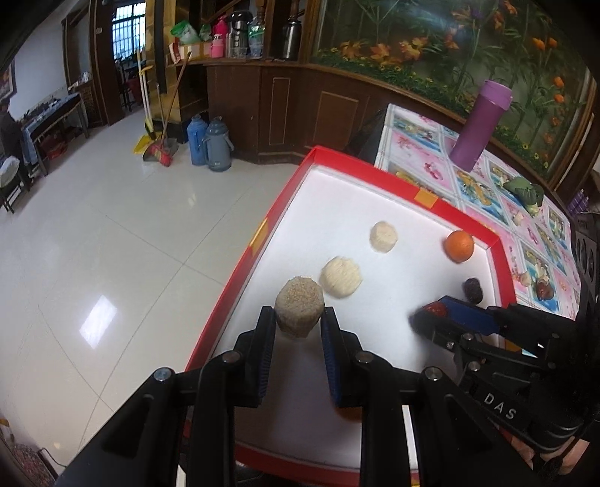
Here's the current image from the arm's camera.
Estimate the camera's range to pixel (x=387, y=420). (in centimeters)
4.8 centimetres
Estimate the camera's range to the brown cake at (x=298, y=310). (in centimeters)
11.8 centimetres
Between pixel (x=131, y=310) and the brown cake at (x=298, y=310), how far is it (centimeters)?
109.2 centimetres
For pixel (x=347, y=440) and pixel (x=211, y=207), whose distance to the camera is larger?
pixel (x=211, y=207)
Which sits further from the lens, pixel (x=131, y=310) or pixel (x=276, y=271)?
pixel (x=131, y=310)
Tell me which of pixel (x=431, y=382) and pixel (x=455, y=181) sits nearer to the lens.
pixel (x=431, y=382)
need distance pixel (x=211, y=207) to pixel (x=455, y=181)
(in centimeters)
122.7 centimetres
